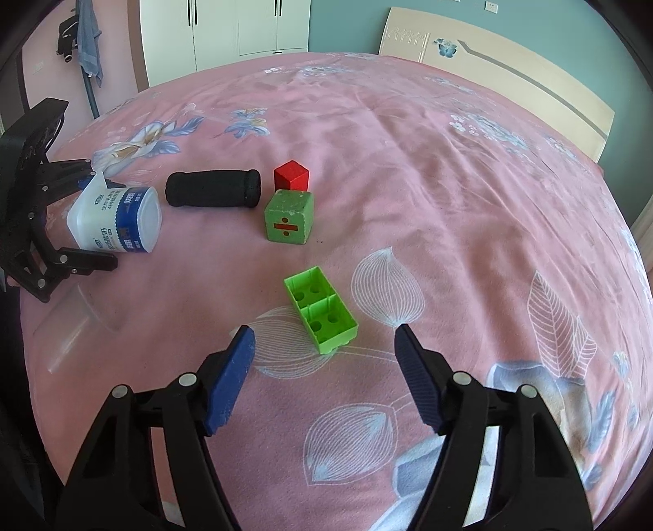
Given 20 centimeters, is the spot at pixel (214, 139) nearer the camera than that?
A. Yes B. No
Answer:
B
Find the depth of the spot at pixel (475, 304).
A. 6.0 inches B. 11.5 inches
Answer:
A
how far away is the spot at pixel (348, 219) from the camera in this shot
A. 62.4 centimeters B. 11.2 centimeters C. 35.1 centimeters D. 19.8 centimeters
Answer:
D
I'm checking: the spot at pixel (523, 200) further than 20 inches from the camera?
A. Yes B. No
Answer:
B
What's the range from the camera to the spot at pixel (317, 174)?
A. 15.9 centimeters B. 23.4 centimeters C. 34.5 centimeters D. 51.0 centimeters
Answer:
B
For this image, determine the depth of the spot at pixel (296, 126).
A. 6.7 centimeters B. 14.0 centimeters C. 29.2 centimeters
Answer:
C
